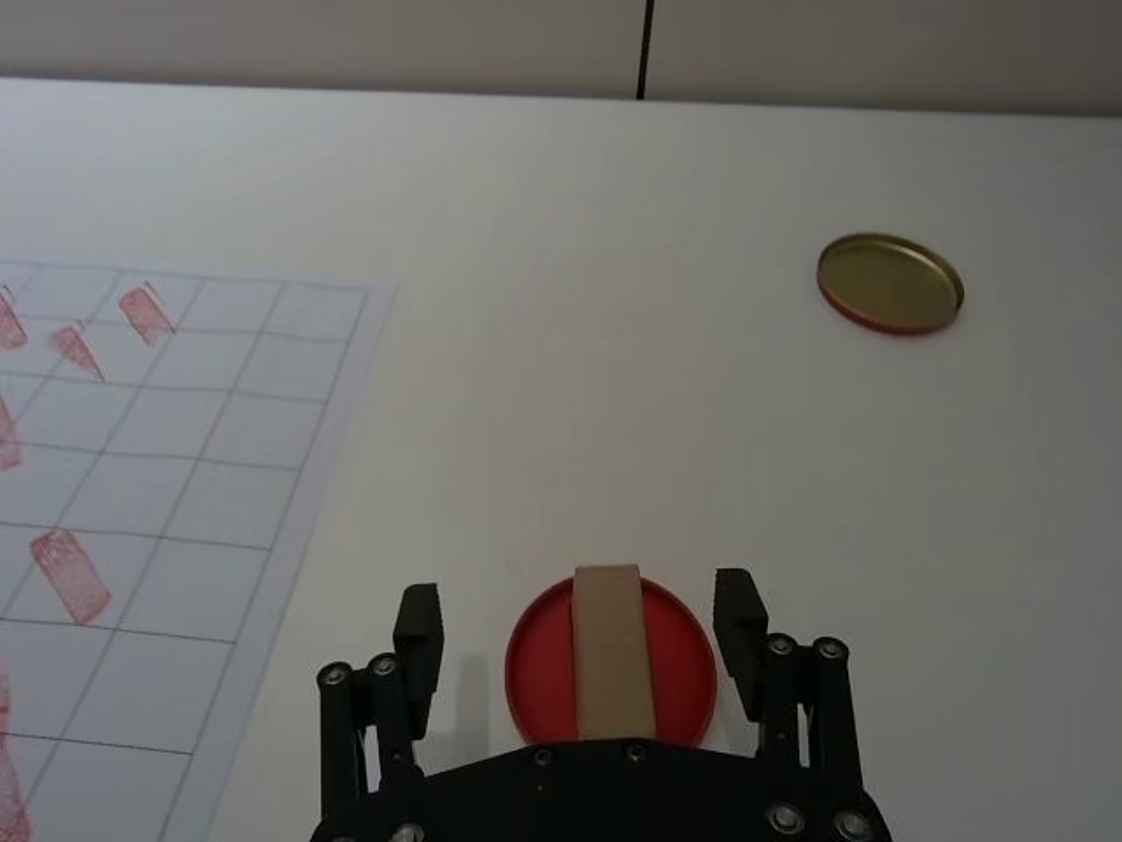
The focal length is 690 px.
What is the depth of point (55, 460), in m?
0.256
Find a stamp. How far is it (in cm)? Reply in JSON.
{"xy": [612, 648], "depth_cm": 18.0}
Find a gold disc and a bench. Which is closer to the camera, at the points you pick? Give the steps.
Gold disc: pixel (891, 285), depth: about 30.3 cm
Bench: pixel (579, 402), depth: about 27.0 cm
Compare the depths: 27.0 < 30.3
Closer: bench
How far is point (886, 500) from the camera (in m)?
0.248
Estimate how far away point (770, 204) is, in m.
0.333
